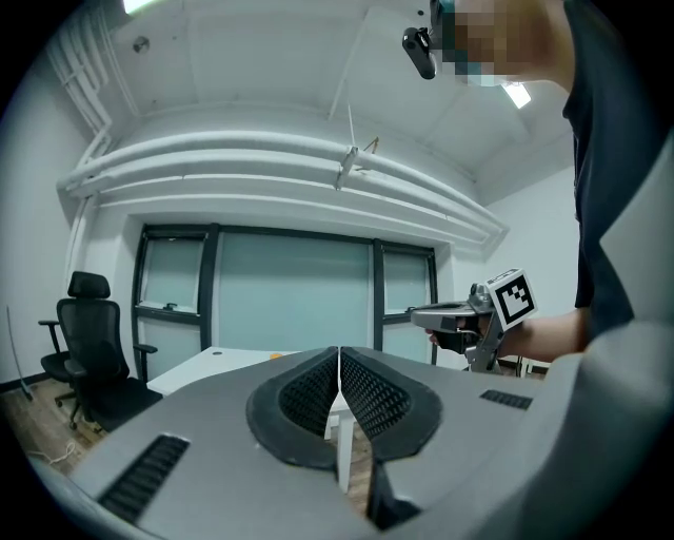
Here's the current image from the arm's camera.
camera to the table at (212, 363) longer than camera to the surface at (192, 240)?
No.
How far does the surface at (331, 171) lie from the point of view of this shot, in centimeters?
Approx. 104.7 centimeters.
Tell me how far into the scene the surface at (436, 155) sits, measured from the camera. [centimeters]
Approx. 201.1 centimeters.
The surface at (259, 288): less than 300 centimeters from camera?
Yes.
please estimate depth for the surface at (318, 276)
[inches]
Approx. 62.9 inches.
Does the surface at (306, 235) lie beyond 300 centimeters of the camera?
No.
